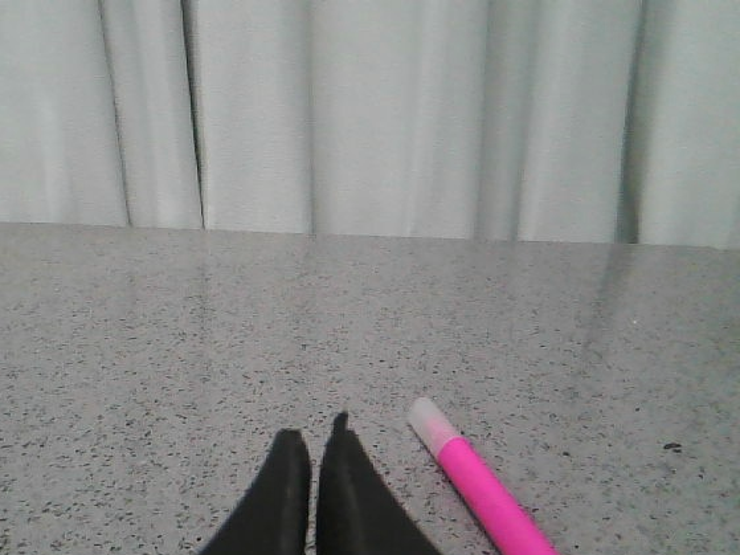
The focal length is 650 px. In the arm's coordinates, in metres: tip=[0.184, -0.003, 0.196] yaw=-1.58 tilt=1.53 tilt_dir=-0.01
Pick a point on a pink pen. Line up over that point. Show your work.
Pink pen: at (503, 521)
Where the gripper would land: below the picture
Error right in the picture ~ 0.070 m
Error up in the picture ~ 0.094 m
Picture right, in the arm's axes = (cos(yaw), sin(yaw)) = (cos(-1.58), sin(-1.58)) = (-0.009, -1.000)
Picture up, in the arm's axes = (-sin(yaw), cos(yaw)) = (1.000, -0.009)
Move = error right * picture right + error up * picture up = 0.070 * (-0.009, -1.000) + 0.094 * (1.000, -0.009) = (0.093, -0.071) m
New position = tip + move = (0.184, -0.003) + (0.093, -0.071) = (0.277, -0.074) m
Distance to move = sqrt(0.093**2 + (-0.071)**2) = 0.117 m
Lined up to begin with (within 0.02 m)? 0.117 >= 0.02, so no
